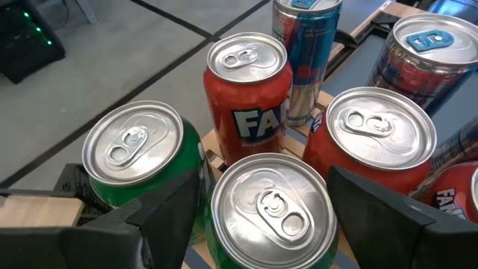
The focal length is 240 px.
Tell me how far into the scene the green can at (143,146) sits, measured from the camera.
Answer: 0.119 metres
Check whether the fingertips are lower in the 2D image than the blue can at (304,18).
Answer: yes
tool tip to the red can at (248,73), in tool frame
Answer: left 0.006 metres, then up 0.041 metres, then forward 0.053 metres
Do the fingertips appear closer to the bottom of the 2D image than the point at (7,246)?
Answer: no
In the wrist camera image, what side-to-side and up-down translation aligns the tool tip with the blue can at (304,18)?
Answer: right 0.035 metres, then up 0.076 metres
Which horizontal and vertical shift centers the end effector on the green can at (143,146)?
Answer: left 0.058 metres, then up 0.010 metres
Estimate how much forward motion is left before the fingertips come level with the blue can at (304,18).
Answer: 0.096 metres
